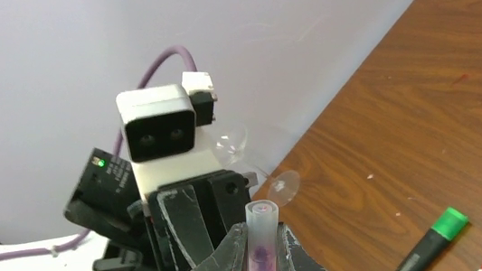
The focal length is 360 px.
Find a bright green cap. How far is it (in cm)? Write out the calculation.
Pixel: (452, 220)
Edges: (441, 234), (460, 212)
Size in the image = sqrt((460 - 441)^2 + (234 - 212)^2) = 29 px
Physical size: about 3.2 cm
Distance = focal length * physical size / size in the image = 360 * 3.2 / 29 = 39.7 cm
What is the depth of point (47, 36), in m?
0.537
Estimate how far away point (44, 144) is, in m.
0.598
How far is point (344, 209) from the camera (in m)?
0.546
